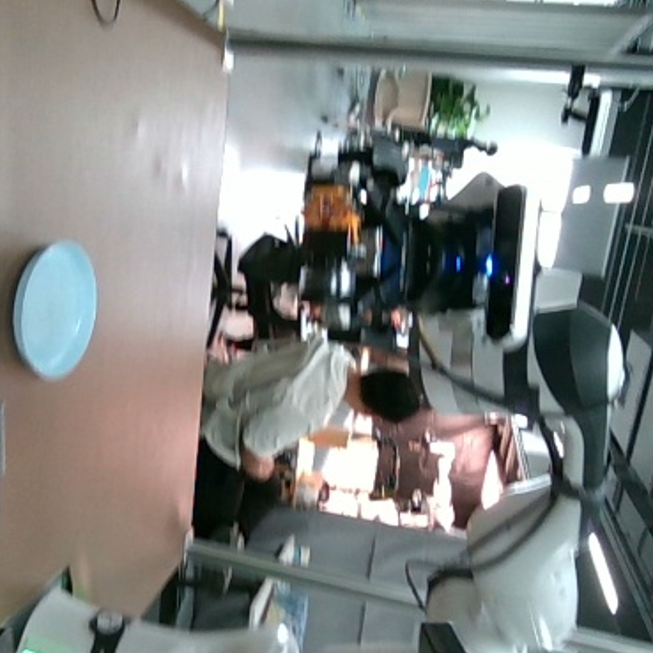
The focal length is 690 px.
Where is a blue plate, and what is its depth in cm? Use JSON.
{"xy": [55, 298], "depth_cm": 94.3}
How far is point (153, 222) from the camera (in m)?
1.238
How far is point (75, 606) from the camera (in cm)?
105.6
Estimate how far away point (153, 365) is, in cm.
134.4
